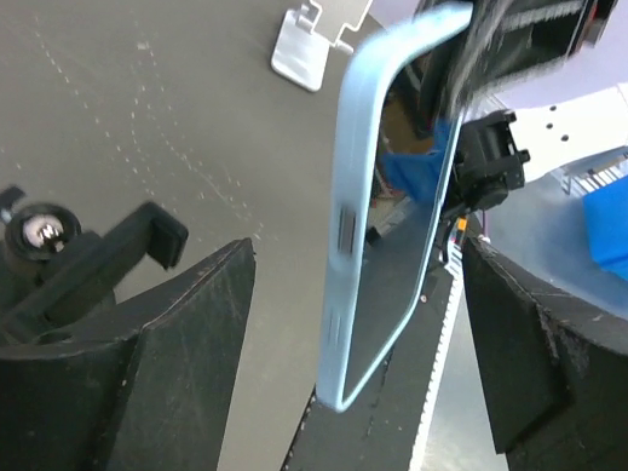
- how far from the phone at [364, 337] are the gripper tips right now
Spell it out.
- Two inches
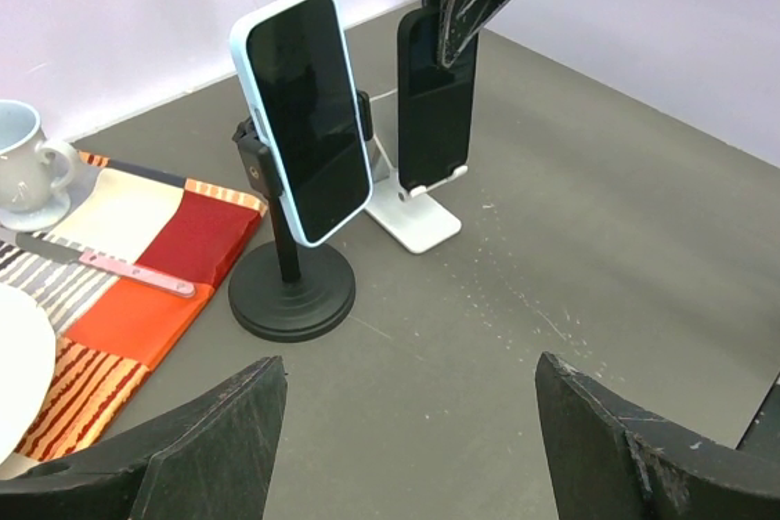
- how far from the dark phone at [295, 49] are the gripper tips right now
Spell it out.
- Nine inches
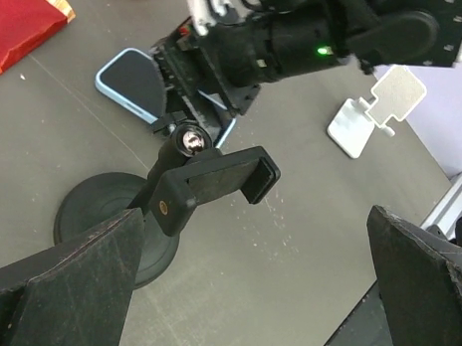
- how far from the black round phone stand at [106, 194] are the gripper tips right now
Spell it out.
- Ten inches
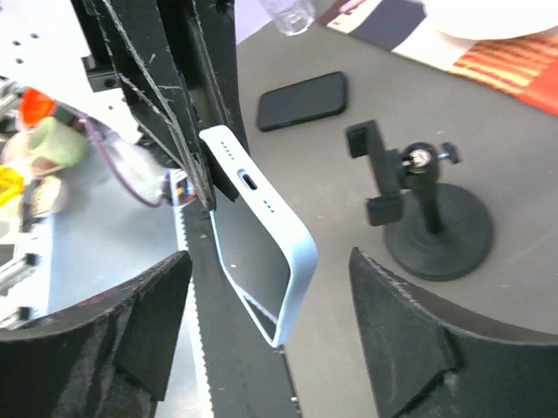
- how far from the black phone stand at [438, 231] are the gripper tips right now
Spell it out.
- Eleven inches
